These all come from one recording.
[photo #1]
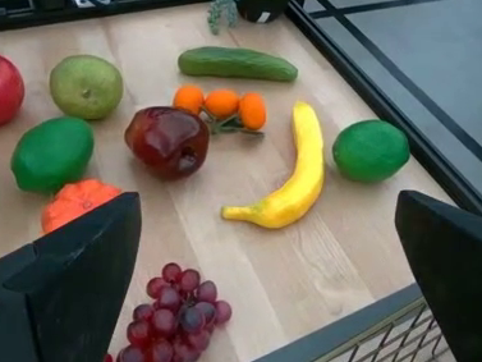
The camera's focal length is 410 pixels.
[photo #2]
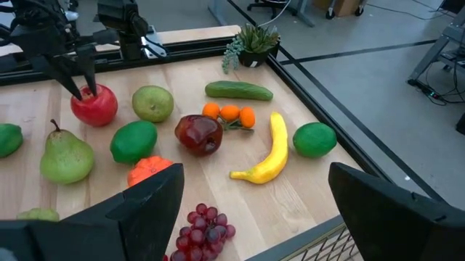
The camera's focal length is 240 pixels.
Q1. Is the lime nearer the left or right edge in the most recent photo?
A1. right

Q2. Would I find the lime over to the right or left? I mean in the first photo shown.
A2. right

